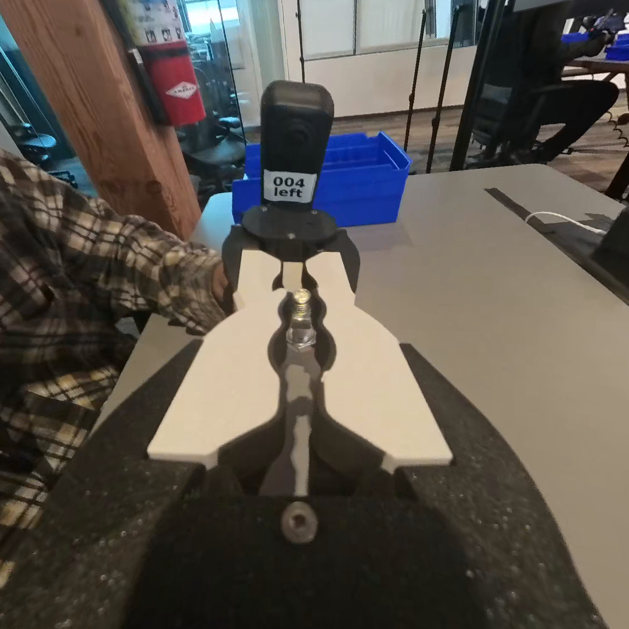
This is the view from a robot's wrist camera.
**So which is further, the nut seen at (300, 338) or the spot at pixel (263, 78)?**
The spot at pixel (263, 78).

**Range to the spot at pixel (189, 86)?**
24.9 inches.

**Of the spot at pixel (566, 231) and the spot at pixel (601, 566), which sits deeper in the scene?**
The spot at pixel (566, 231).

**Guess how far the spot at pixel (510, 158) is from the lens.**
89.0 inches.

